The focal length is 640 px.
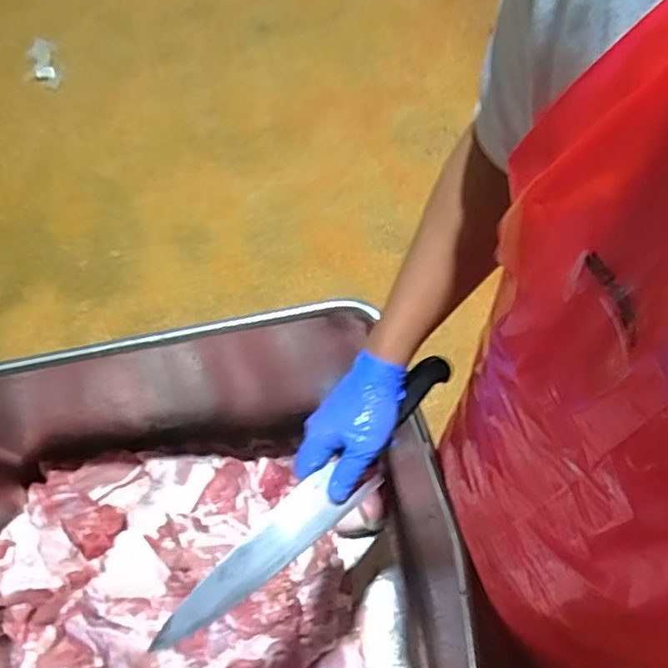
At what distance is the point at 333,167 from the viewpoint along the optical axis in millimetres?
1717

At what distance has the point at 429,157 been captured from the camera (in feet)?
5.598

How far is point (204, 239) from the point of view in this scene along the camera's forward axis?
65.14 inches

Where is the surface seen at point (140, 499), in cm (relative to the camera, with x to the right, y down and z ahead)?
(-32.7, 28.1, 107.1)

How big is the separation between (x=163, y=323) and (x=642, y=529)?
1398mm

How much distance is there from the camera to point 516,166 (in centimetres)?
29.3

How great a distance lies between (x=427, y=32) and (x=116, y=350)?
1.300m

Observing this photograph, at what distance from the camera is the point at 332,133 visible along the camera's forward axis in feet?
5.774

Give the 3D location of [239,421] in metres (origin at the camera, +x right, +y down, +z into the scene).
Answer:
(-0.167, 0.156, 1.133)

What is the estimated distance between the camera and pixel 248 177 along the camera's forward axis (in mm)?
1732

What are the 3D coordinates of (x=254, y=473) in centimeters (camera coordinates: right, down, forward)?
(-14.4, 25.5, 115.7)

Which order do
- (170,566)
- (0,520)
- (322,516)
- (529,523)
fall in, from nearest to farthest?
(529,523) < (322,516) < (170,566) < (0,520)

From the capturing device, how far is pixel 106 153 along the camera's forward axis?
70.06 inches

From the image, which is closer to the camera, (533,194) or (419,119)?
(533,194)

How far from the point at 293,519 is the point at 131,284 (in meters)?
1.172

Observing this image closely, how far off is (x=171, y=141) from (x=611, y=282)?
1.698 metres

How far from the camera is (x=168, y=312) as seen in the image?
1571 millimetres

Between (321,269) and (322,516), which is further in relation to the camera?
(321,269)

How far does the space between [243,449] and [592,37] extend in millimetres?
1045

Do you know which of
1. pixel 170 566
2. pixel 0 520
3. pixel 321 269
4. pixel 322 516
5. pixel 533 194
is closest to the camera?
pixel 533 194

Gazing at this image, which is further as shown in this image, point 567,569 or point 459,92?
point 459,92

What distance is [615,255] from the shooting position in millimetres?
249

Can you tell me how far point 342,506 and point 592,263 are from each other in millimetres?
378
